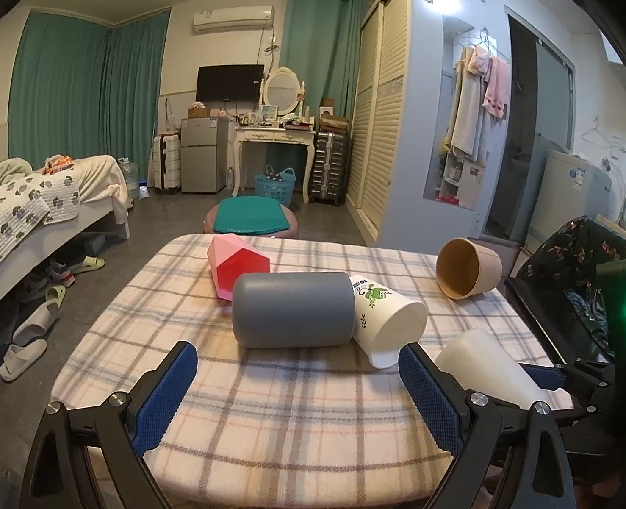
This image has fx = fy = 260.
Let me know the depth of point (x=274, y=246). Roughly is fine. -> 43 centimetres
Please determine how far apart point (x=126, y=192) and point (x=210, y=149) are. Roughly is fine. -> 122 centimetres
Could you estimate how much farther point (x=447, y=117) is from the camera than point (x=297, y=326)? Roughly is fine. -> 96 centimetres
Give me the depth of point (x=347, y=218). Roughly is fine. -> 228 centimetres
Estimate depth: point (x=126, y=192). Roughly is fine. -> 130 centimetres
In this picture, how far from the camera is point (x=324, y=411)? Roughly is fine. -> 18 centimetres
